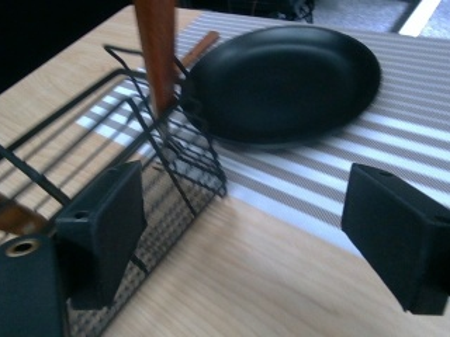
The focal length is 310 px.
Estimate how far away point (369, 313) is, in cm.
20.1
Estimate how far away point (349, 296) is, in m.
0.209
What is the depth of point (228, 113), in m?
0.339
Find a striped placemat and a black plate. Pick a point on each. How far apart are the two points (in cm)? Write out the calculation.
Striped placemat: at (429, 134), depth ~ 27.5 cm
Black plate: at (284, 82), depth ~ 35.2 cm
Gap in the image plane ~ 13.3 cm
Depth gap = 35.2 - 27.5 = 7.7 cm
Total distance = sqrt(gap in the image plane**2 + depth gap**2) = sqrt(13.3**2 + 7.7**2) = 15.4 cm
